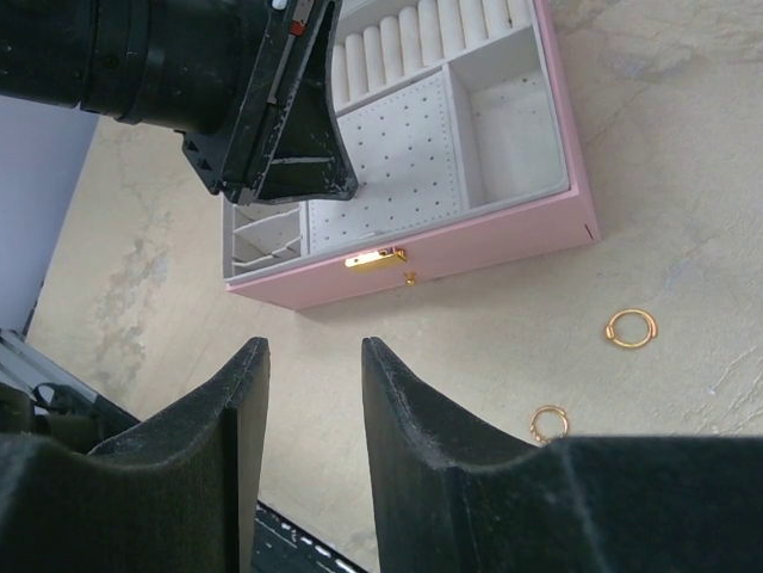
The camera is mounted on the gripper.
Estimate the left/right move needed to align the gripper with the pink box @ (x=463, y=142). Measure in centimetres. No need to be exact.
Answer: right 8 cm
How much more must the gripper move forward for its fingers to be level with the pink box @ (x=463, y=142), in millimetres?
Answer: 165 mm
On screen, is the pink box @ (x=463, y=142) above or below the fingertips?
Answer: above
